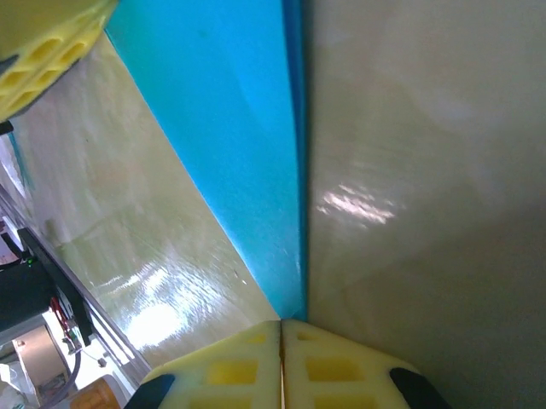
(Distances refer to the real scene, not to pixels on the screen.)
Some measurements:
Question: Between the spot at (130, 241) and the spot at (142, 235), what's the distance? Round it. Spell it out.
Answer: two centimetres

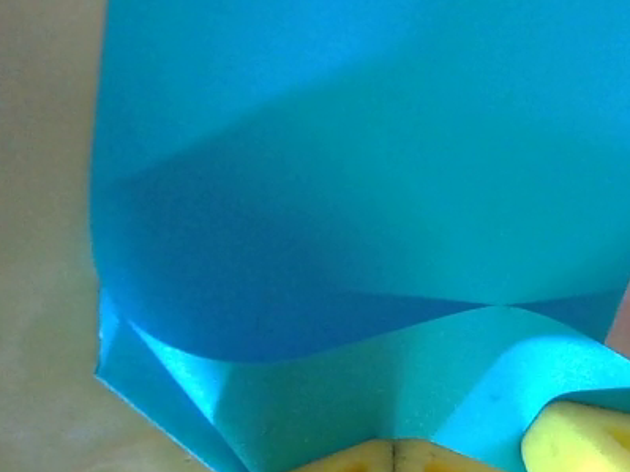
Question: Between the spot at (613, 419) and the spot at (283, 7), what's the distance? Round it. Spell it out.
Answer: eight centimetres

